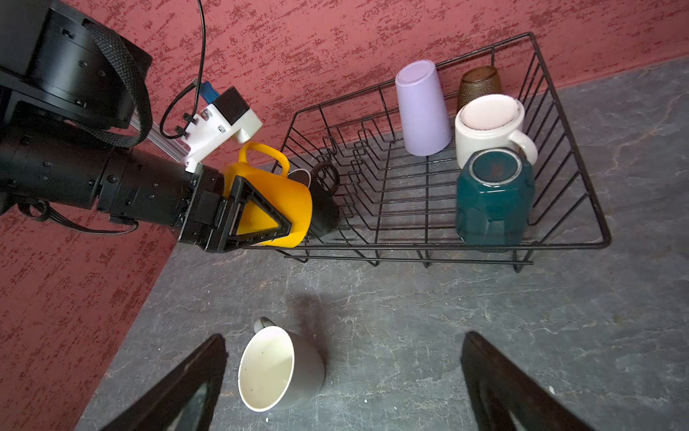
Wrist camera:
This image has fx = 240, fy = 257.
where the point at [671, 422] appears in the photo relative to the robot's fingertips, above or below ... below
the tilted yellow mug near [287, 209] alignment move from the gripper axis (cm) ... left: 6 and down: 4
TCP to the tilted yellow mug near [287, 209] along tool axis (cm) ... 18
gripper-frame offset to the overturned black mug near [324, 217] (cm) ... left: 2, down: 12 and forward: 32
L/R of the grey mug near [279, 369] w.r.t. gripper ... left
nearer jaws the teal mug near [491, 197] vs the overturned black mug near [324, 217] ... teal mug
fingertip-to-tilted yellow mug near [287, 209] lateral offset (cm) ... left: 6
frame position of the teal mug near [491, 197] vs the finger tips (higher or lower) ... higher
